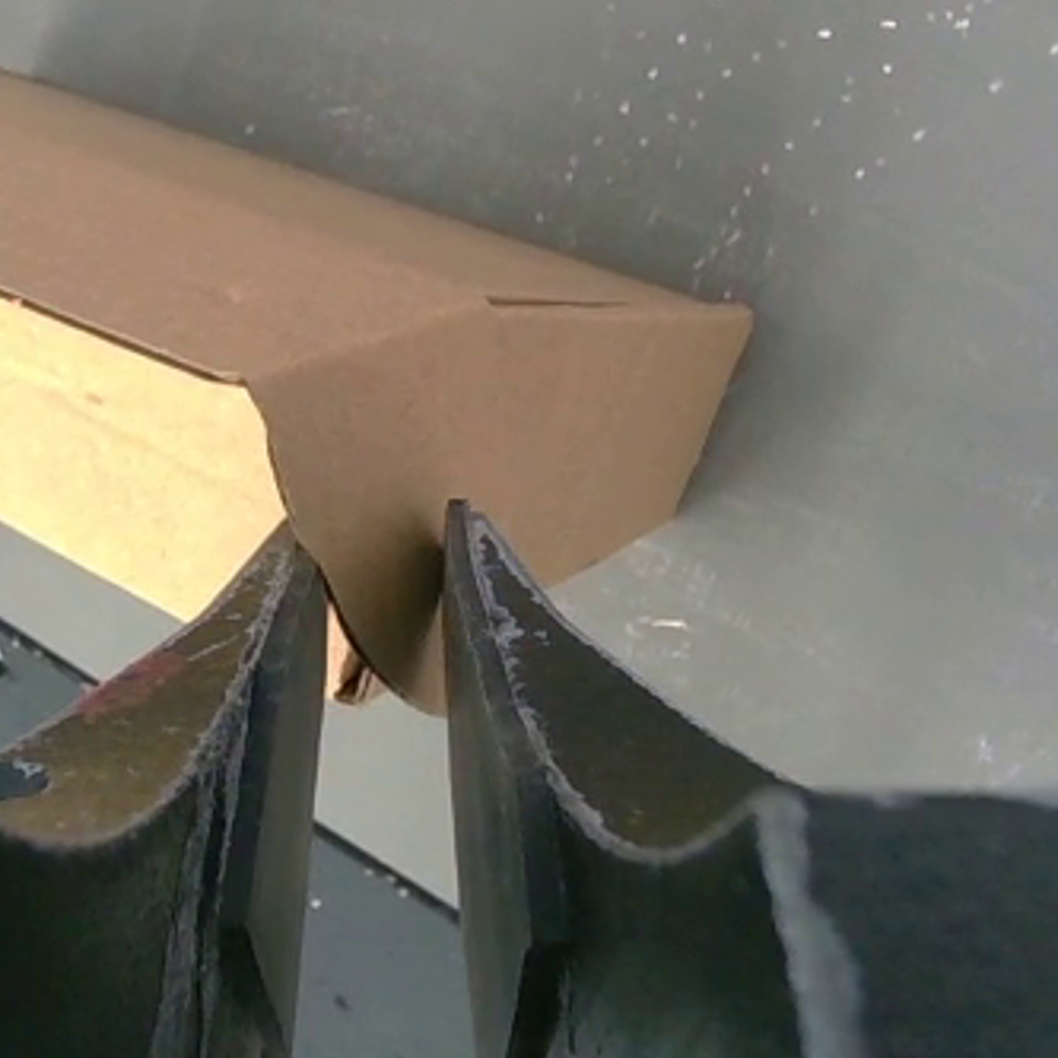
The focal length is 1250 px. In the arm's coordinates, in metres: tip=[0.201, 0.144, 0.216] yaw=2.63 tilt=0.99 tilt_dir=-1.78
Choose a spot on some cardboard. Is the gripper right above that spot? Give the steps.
Cardboard: pixel (144, 338)
Going straight down, the gripper lands at: (676, 482)
Gap right in the image: about -0.032 m
Gap up in the image: about 0.024 m
Image right, in the arm's axes = (cos(yaw), sin(yaw)) = (cos(2.63), sin(2.63)) = (-0.872, 0.490)
Image up, in the arm's axes = (-sin(yaw), cos(yaw)) = (-0.490, -0.872)
Move = gap right * image right + gap up * image up = -0.032 * (-0.872, 0.490) + 0.024 * (-0.490, -0.872) = (0.016, -0.037) m
Target = tip + move = (0.201, 0.144) + (0.016, -0.037) = (0.217, 0.107) m
Length of the move = sqrt(0.016^2 + (-0.037)^2) = 0.040 m
Lined up (within 0.02 m)? 0.040 >= 0.02, so no
